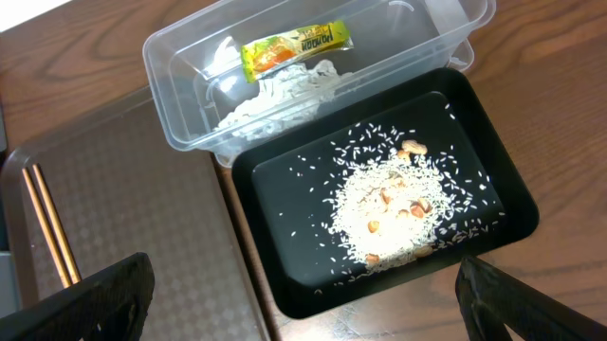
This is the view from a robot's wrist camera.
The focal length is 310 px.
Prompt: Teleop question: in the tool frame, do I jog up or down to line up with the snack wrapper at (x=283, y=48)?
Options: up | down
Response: up

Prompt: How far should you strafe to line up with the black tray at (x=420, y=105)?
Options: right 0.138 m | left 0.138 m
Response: right 0.138 m

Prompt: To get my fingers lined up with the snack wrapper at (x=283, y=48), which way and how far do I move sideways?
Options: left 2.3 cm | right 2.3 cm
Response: left 2.3 cm

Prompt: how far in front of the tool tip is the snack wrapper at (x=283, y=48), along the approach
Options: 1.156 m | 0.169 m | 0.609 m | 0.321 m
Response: 0.321 m

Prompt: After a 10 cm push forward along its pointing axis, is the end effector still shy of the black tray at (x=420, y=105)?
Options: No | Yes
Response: Yes

